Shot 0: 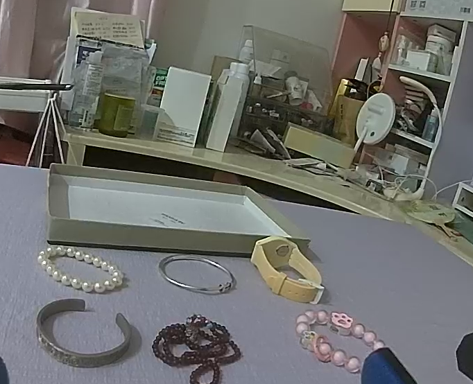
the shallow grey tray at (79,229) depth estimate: 38.5 centimetres
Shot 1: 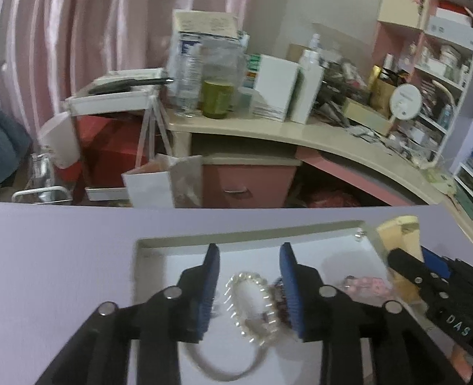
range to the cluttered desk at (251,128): 56.8 centimetres
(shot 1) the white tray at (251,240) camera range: 24.7 centimetres
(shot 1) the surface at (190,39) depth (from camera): 51.9 centimetres
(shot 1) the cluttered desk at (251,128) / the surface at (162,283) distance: 46.1 centimetres
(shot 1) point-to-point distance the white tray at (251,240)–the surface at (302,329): 18.0 centimetres
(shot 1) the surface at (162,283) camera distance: 20.1 centimetres
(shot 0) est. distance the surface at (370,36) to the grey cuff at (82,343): 160.6 centimetres
